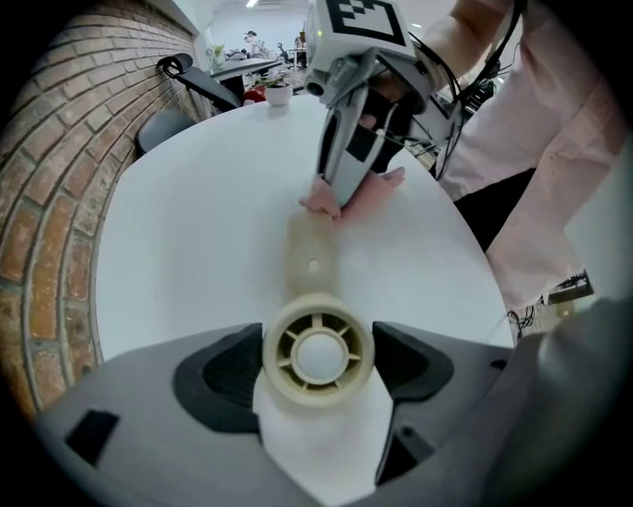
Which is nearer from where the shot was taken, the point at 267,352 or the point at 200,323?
the point at 267,352

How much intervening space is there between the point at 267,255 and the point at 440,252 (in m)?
0.197

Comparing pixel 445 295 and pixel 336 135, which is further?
pixel 445 295

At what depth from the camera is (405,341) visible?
0.210 ft

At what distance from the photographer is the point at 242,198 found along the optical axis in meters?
0.154

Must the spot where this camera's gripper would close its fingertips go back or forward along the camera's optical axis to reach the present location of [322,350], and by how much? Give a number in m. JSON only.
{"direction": "back", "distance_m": 0.030}

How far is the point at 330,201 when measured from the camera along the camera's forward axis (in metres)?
0.120

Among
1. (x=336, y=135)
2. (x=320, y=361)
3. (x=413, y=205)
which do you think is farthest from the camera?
(x=413, y=205)

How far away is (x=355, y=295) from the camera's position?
0.129 metres

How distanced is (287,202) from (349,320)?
0.426 feet

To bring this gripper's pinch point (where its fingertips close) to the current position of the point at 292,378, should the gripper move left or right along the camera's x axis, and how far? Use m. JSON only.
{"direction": "left", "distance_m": 0.024}

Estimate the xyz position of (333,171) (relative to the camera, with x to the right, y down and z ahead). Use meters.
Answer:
(0.013, -0.062, 0.106)

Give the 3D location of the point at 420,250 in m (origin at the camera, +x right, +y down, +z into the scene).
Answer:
(0.118, -0.002, 0.148)

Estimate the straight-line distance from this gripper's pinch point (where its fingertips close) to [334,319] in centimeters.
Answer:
2.1

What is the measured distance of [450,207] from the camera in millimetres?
175

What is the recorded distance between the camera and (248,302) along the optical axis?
0.397 feet

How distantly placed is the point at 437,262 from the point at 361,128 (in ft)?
0.525

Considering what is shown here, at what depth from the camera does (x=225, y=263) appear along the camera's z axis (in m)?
0.130

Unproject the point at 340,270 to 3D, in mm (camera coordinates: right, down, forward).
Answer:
(22, 18, 135)

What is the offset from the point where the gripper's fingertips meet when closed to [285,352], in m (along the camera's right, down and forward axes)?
(-0.028, 0.012, -0.024)

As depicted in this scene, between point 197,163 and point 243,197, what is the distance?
0.413 ft

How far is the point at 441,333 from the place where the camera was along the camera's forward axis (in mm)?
119

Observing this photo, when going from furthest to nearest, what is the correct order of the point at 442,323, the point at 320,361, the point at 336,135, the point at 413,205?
1. the point at 413,205
2. the point at 442,323
3. the point at 336,135
4. the point at 320,361

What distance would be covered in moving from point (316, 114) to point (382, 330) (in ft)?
1.155

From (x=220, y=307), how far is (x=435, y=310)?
215 millimetres

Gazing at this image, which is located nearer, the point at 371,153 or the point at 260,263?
the point at 371,153

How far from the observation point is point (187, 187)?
0.157 meters
